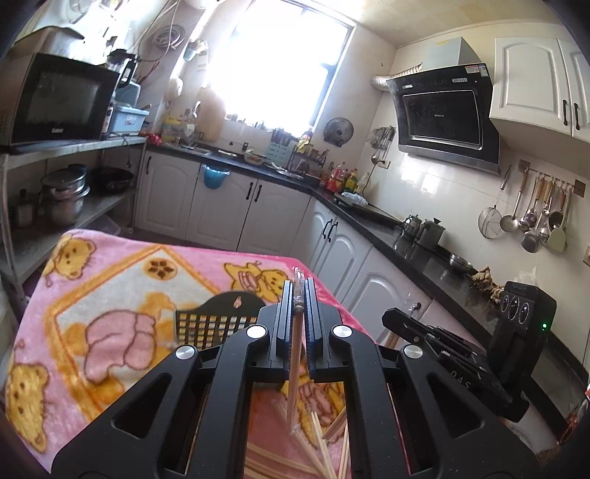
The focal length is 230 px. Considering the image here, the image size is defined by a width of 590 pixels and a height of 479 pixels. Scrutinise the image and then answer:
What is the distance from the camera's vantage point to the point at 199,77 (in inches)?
60.14

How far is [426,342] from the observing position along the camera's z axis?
146 millimetres

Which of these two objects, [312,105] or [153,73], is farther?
[312,105]

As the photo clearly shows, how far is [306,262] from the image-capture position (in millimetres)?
1516

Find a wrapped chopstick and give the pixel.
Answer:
(295, 354)

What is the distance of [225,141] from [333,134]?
101.4 cm

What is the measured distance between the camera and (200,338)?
292 mm

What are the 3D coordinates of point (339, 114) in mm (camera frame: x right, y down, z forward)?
(441, -1176, 1972)

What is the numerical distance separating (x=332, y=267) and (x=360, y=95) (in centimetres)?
182.9

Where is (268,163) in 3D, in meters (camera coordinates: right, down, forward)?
(-0.224, -0.624, 1.914)

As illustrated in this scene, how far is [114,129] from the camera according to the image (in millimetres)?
808

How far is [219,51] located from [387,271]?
2.201 meters

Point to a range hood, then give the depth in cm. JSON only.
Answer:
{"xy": [440, 114], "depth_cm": 102.8}

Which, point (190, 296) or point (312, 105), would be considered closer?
point (190, 296)

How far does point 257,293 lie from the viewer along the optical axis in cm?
56.5

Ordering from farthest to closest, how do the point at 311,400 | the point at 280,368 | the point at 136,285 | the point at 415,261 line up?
the point at 415,261, the point at 136,285, the point at 311,400, the point at 280,368

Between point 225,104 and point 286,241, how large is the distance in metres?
1.330

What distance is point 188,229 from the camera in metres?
1.535

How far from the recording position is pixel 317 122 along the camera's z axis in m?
1.969

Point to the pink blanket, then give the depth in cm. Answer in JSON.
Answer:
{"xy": [121, 280], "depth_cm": 38.9}

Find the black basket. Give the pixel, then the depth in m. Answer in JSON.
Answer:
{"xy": [214, 321], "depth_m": 0.290}
